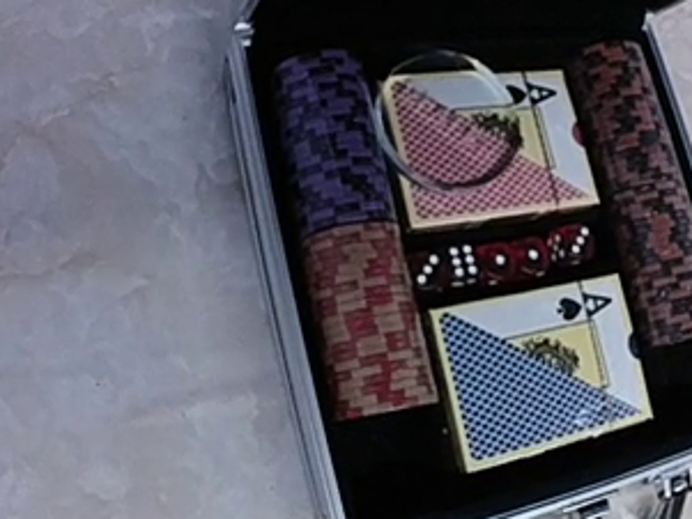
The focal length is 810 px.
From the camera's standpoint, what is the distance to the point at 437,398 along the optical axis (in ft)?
1.01

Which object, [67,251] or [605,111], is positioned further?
[605,111]

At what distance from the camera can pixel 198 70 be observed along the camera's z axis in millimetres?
337

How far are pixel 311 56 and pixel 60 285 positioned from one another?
130 millimetres

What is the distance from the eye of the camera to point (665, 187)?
33.1 centimetres

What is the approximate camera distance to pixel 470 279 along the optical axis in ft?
1.06

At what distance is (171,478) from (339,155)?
0.14 metres

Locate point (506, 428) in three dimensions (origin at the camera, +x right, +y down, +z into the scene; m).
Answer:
(0.062, 0.065, 0.305)

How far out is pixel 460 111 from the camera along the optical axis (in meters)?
0.33

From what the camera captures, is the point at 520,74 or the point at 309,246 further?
the point at 520,74

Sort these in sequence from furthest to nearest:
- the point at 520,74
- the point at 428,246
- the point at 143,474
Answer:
the point at 520,74 → the point at 428,246 → the point at 143,474

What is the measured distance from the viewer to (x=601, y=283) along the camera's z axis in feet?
1.09

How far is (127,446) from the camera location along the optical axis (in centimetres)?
29.2

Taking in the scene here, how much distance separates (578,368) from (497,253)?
0.06m

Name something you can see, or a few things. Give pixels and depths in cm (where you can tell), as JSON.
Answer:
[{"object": "red deck", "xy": [488, 150], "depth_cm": 32.9}, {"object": "clear round disc", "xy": [447, 127]}, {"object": "blue deck", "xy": [539, 375], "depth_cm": 31.4}]

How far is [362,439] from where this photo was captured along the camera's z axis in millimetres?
291

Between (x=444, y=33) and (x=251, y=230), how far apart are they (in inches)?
4.54

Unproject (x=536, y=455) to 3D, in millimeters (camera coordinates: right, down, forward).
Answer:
(74, 77, 307)
